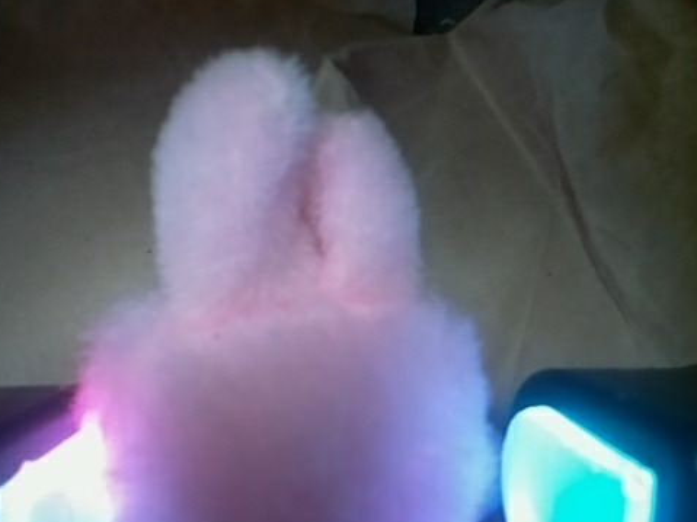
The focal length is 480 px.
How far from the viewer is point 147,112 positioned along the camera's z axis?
0.271 ft

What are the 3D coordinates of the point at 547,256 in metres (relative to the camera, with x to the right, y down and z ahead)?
(0.036, -0.001, 0.088)

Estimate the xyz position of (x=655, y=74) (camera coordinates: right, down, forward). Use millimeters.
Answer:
(52, -31, 80)

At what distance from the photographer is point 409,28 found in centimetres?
9.4

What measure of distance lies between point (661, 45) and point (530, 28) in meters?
0.022

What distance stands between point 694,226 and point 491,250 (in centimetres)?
3.5

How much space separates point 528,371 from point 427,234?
2.8 cm

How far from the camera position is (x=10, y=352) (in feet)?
0.218

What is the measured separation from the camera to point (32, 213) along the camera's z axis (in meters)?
0.074

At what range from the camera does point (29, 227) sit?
0.073 metres

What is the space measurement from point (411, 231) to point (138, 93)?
0.054 metres

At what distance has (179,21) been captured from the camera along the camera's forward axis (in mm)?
81

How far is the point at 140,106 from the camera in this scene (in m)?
0.082

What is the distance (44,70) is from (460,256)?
0.079m

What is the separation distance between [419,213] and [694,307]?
5.1 centimetres

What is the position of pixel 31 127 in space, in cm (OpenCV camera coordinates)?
(-5.4, -2.3, 7.6)

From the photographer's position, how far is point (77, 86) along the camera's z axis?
0.078 m

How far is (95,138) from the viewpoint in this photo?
79 millimetres
